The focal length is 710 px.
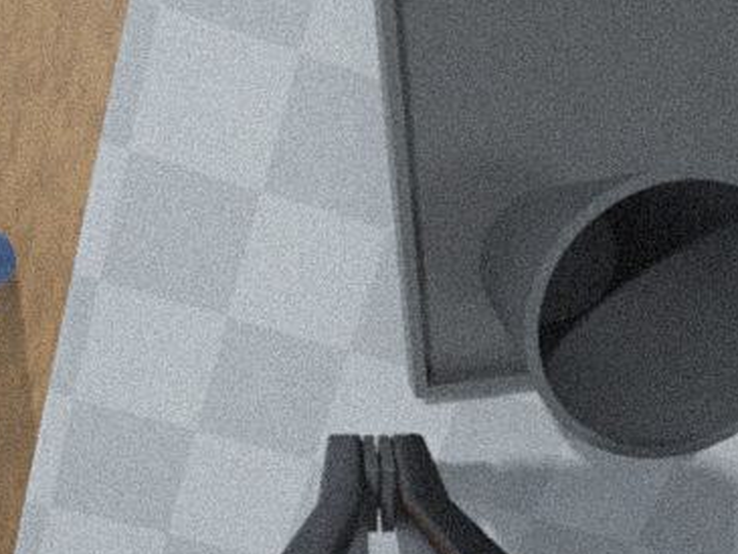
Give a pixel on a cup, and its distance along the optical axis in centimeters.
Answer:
(656, 304), 21.8 centimeters

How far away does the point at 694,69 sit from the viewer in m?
0.24

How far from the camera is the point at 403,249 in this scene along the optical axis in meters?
0.23

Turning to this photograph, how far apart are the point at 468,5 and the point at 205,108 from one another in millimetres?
86

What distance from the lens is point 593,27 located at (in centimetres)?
23.2

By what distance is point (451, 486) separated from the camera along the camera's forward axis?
0.26m

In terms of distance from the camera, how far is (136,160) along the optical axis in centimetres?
22.8

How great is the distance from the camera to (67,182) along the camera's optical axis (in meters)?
1.07

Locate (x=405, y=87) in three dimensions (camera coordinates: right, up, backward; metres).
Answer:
(0.011, 0.058, -0.229)

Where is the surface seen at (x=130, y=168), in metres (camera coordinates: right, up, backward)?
(-0.076, 0.034, -0.228)

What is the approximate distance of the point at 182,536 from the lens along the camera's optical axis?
0.833 feet

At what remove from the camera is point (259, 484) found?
0.830ft

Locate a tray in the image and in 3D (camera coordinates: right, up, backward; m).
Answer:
(595, 65), at (0.070, 0.065, -0.234)
